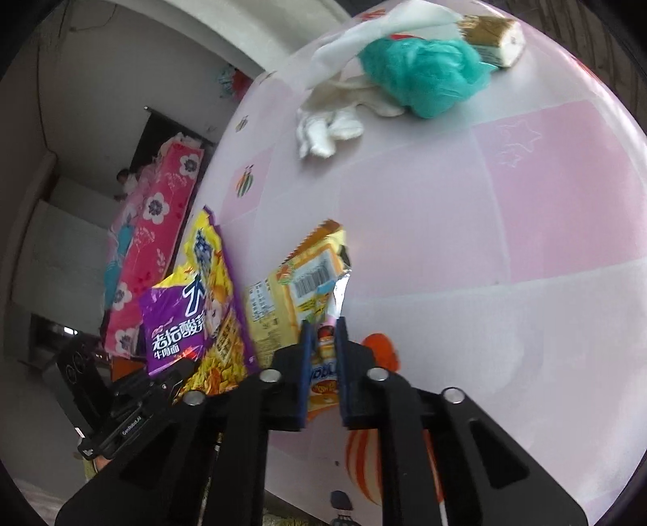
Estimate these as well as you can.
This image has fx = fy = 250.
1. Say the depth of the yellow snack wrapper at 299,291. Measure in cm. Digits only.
13.9
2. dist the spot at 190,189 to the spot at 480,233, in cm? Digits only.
233.7
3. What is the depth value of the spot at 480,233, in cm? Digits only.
9.8
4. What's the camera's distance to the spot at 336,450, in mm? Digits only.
107
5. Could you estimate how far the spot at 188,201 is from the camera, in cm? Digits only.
195.1
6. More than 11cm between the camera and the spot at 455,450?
Nope.
